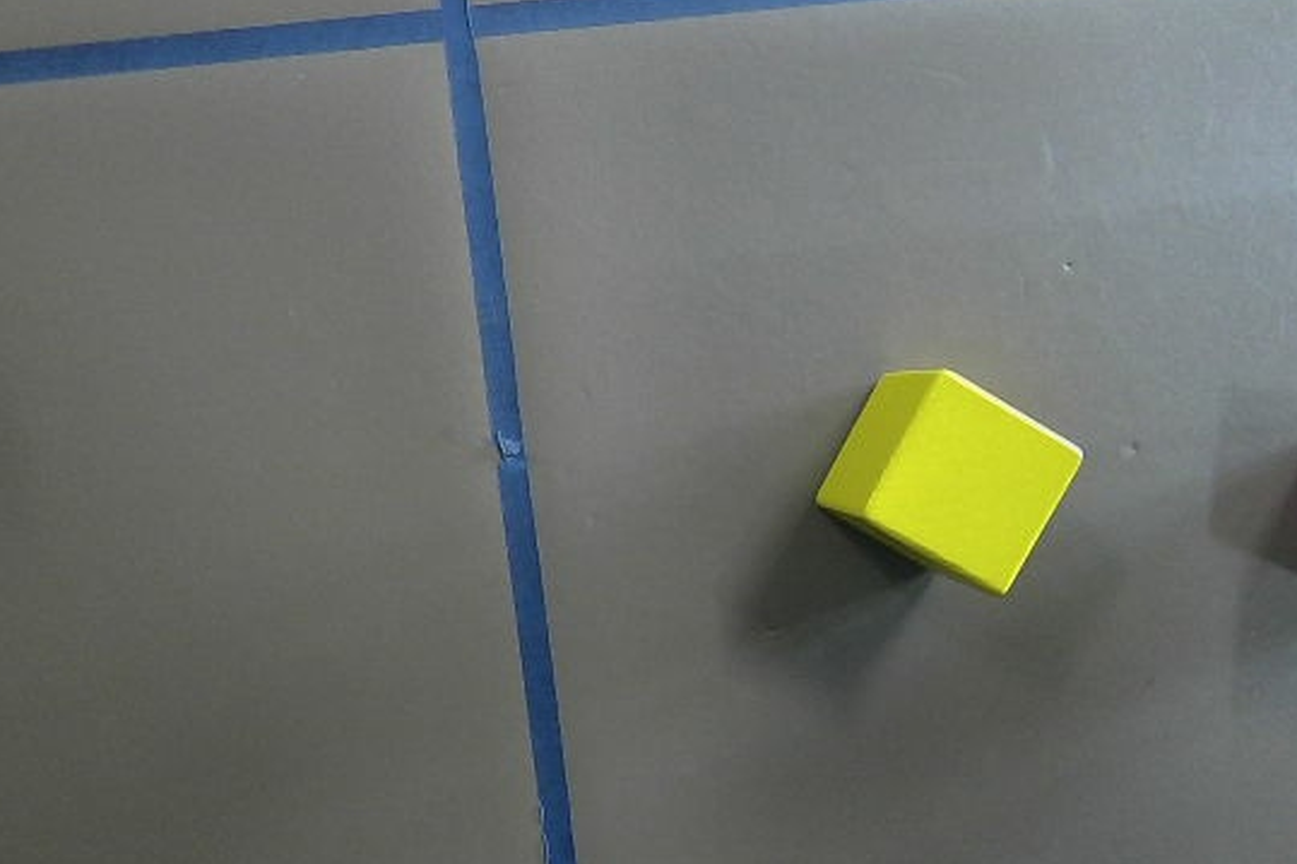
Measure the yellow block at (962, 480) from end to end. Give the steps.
Real span ≈ 6.3 cm
Edges: (858, 423), (1045, 526)
Span in pixels = √((1045 - 858)² + (526 - 423)²) = 213 px
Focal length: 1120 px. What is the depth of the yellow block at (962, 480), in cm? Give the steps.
Depth = focal length · real span / span in pixels = 1120 · 6.3 / 213 = 33.1 cm
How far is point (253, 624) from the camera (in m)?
0.352
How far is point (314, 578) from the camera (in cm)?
35.3
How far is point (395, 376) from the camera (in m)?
0.351
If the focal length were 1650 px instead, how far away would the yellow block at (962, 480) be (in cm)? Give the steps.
Depth = focal length · real span / span in pixels = 1650 · 6.3 / 213 = 48.8 cm
